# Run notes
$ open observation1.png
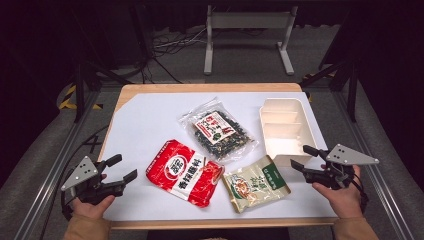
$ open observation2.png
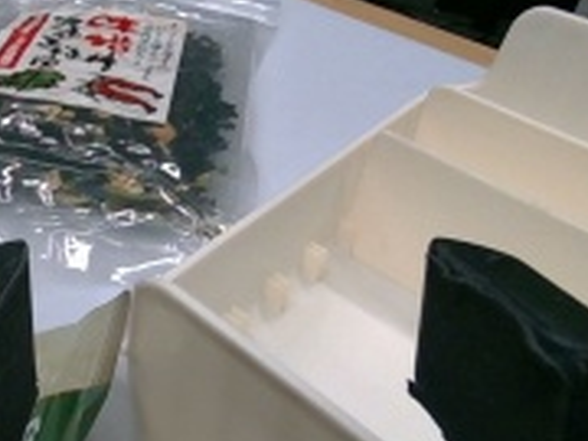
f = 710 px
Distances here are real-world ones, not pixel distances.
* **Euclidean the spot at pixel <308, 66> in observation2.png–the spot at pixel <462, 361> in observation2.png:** 37 centimetres
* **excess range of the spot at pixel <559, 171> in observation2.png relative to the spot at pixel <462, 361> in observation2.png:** 20 centimetres
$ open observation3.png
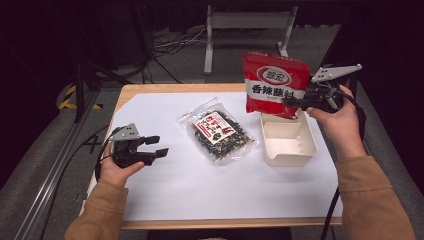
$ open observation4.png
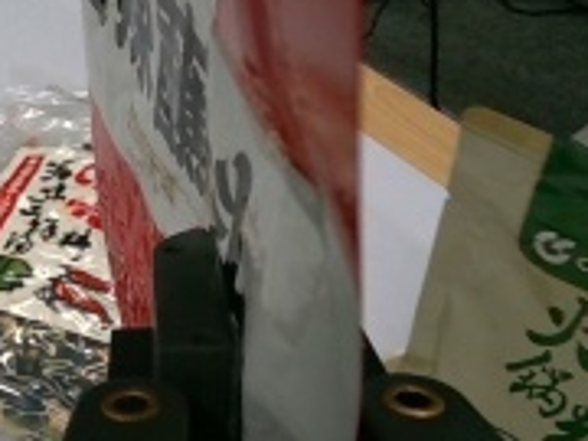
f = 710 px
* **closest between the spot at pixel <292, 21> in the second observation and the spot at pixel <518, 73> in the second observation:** The spot at pixel <518, 73> in the second observation
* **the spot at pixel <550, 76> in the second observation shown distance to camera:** 31 centimetres
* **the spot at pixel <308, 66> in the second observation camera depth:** 44 centimetres
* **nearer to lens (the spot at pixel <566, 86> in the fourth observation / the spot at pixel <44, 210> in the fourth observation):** The spot at pixel <44, 210> in the fourth observation
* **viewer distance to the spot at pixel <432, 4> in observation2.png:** 228 centimetres
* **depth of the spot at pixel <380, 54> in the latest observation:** 166 centimetres
